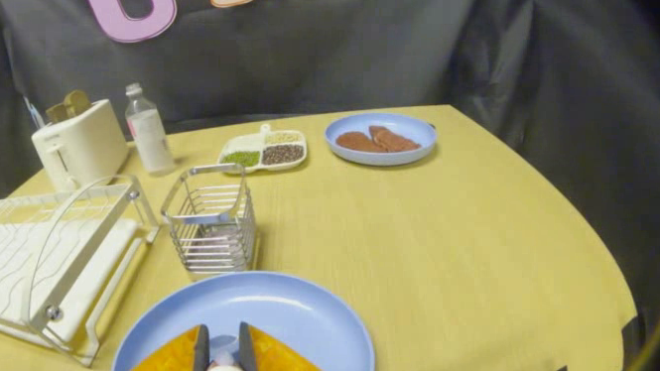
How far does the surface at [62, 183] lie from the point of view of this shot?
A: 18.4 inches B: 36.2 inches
A
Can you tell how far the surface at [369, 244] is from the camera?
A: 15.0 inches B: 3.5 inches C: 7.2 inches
A
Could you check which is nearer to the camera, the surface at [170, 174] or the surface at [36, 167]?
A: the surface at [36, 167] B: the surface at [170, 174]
B
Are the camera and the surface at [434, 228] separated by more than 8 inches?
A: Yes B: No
A
